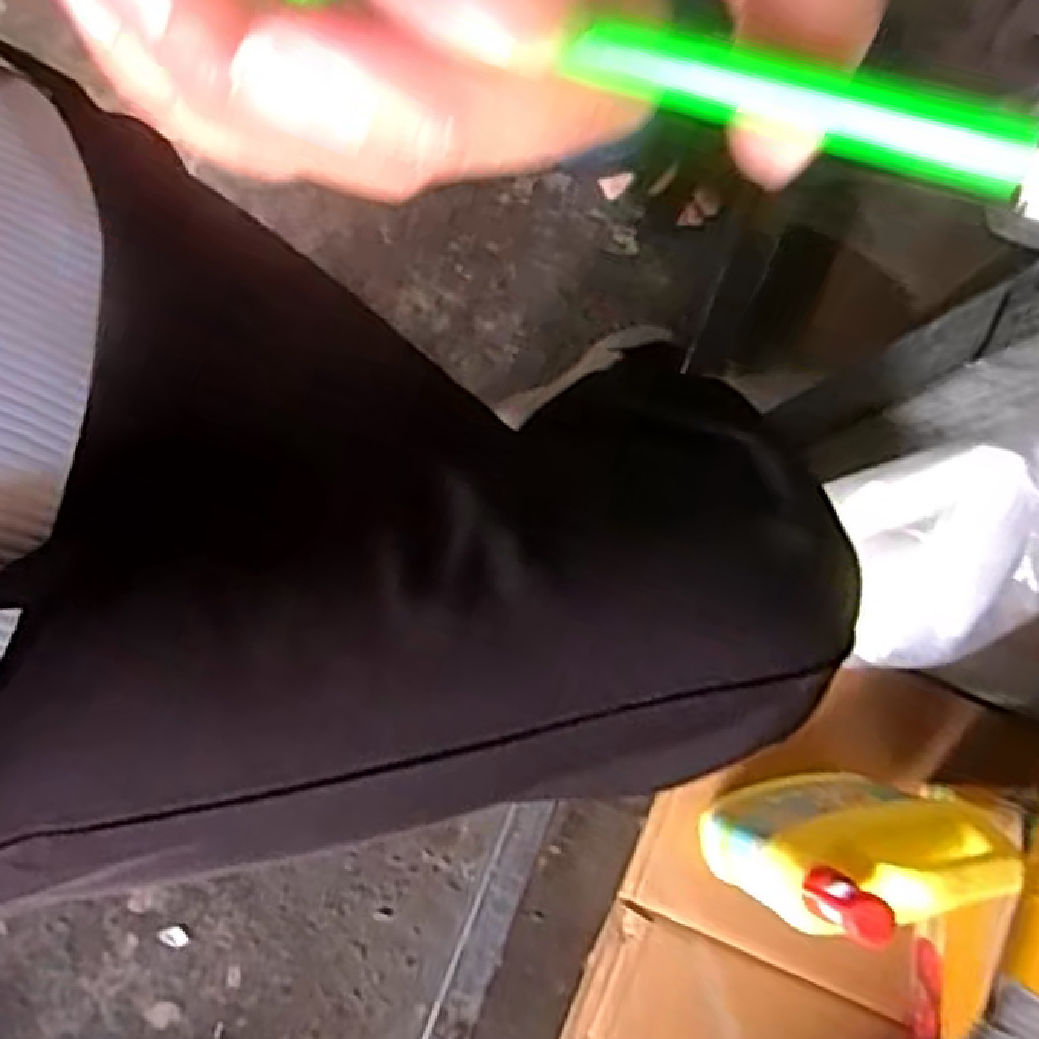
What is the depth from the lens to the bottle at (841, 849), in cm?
70.4
